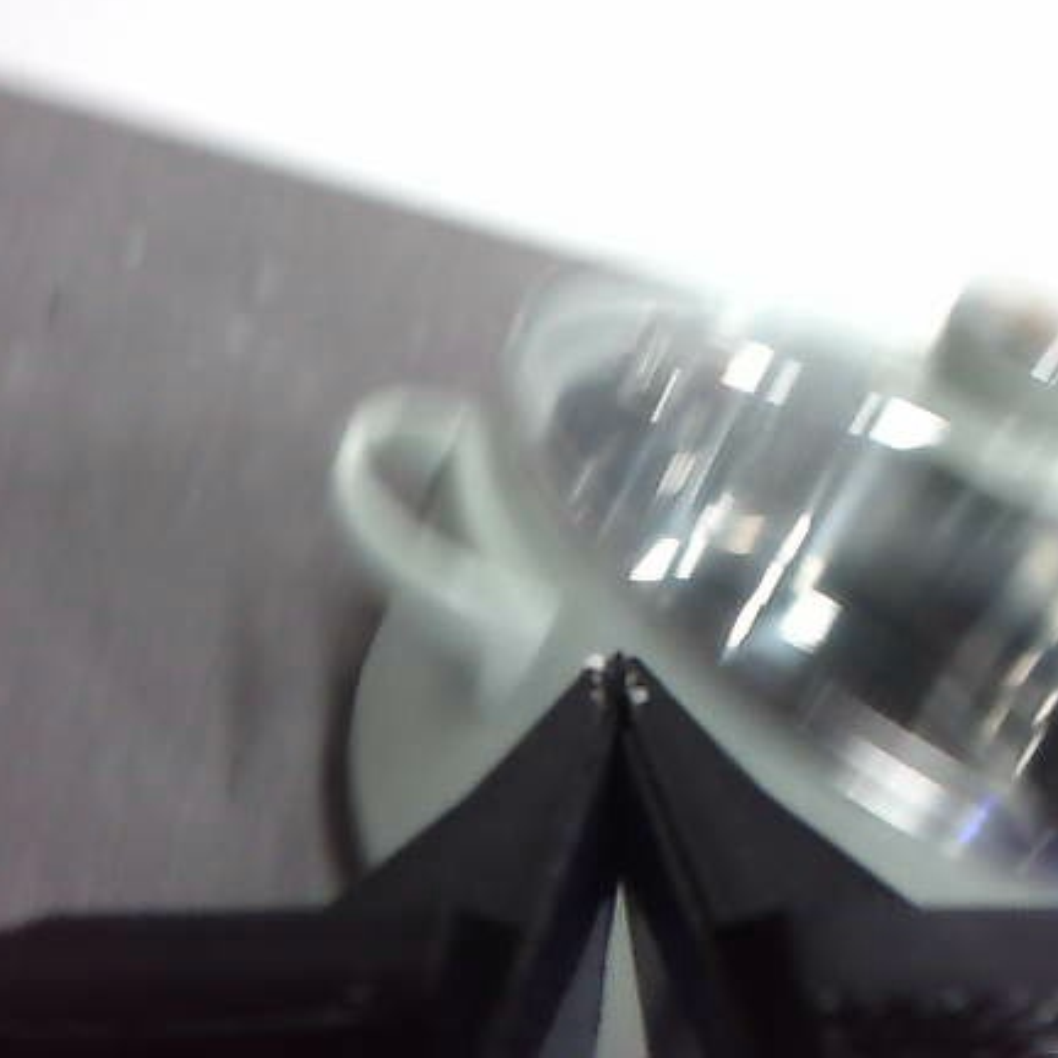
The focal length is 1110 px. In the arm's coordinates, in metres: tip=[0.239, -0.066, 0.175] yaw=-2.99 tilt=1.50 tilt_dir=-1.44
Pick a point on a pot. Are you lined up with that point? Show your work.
Pot: pixel (429, 740)
Spot straight below the gripper: below the image
Gap right in the image ≈ -0.009 m
Gap up in the image ≈ 0.096 m
Image right, in the arm's axes = (cos(yaw), sin(yaw)) = (cos(-2.99), sin(-2.99)) = (-0.989, -0.151)
Image up, in the arm's axes = (-sin(yaw), cos(yaw)) = (0.151, -0.989)
Move = gap right × image right + gap up × image up = -0.009 × (-0.989, -0.151) + 0.096 × (0.151, -0.989) = (0.023, -0.094) m
Goal = tip + move = (0.239, -0.066) + (0.023, -0.094) = (0.262, -0.160) m
Length of the move = √(0.023² + (-0.094)²) = 0.097 m
Lined up (within 0.02 m)? 0.097 ≥ 0.02, so no
